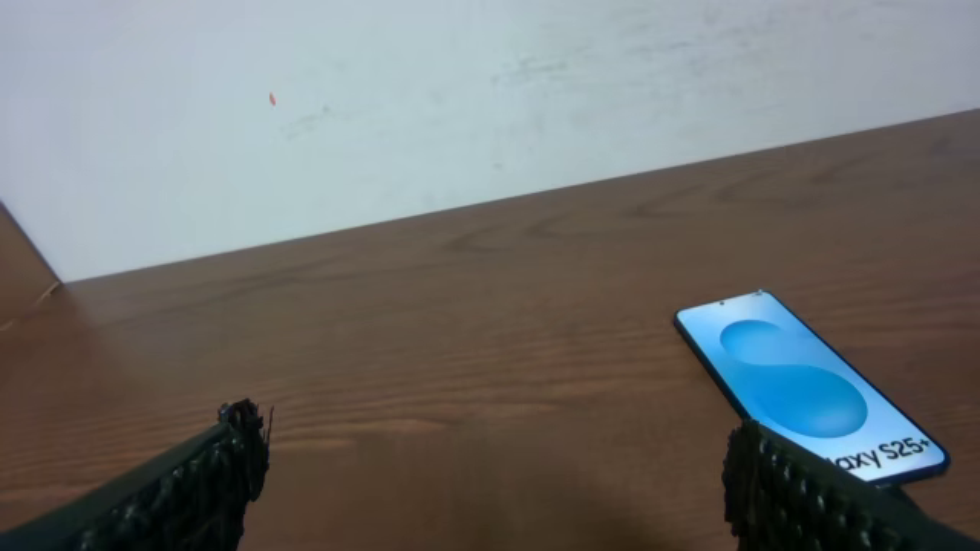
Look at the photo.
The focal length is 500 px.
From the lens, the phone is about 291 millimetres away.
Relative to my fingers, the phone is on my right.
